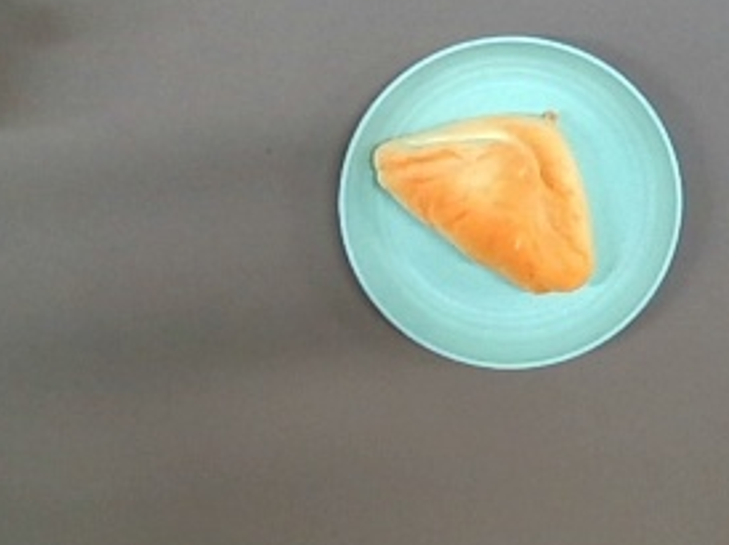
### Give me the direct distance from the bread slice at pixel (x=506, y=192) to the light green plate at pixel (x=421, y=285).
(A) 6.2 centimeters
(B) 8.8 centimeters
B

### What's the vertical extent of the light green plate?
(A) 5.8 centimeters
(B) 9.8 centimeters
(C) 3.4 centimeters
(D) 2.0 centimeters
D

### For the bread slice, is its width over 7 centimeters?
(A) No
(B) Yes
B

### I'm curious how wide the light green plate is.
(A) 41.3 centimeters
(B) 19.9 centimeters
B

